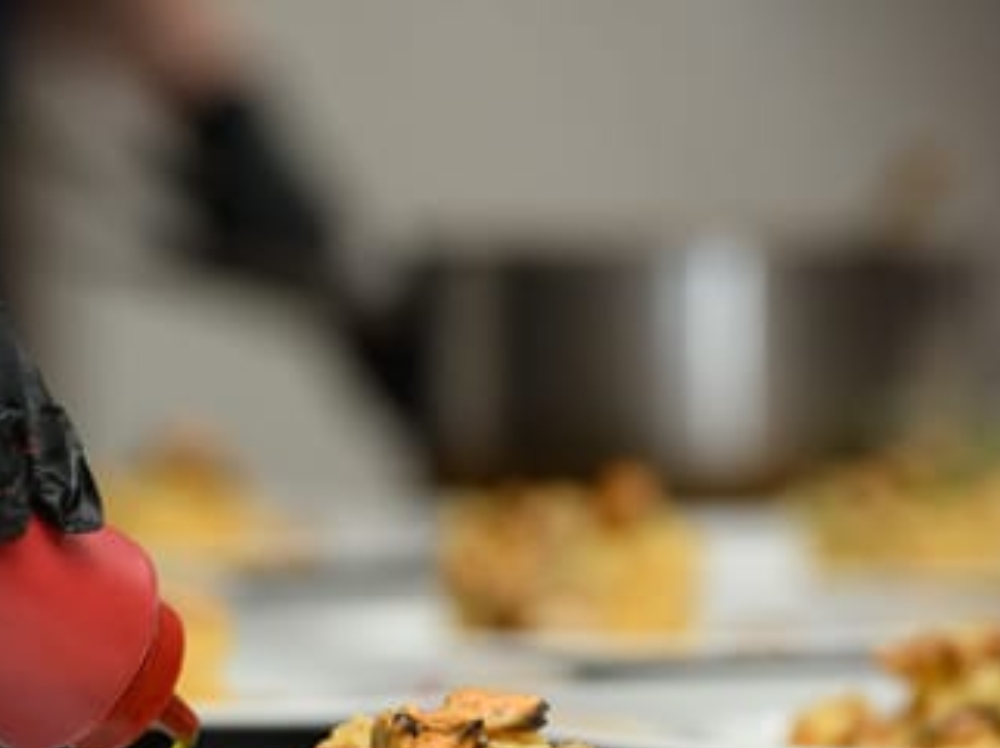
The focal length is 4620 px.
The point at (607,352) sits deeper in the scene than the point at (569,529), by 0.58 m.
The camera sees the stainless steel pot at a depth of 2.54 m.
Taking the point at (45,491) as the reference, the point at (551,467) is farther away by 1.53 m.
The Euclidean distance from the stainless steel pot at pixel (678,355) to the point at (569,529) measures 0.60 m.
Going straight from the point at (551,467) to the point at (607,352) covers 0.08 m.
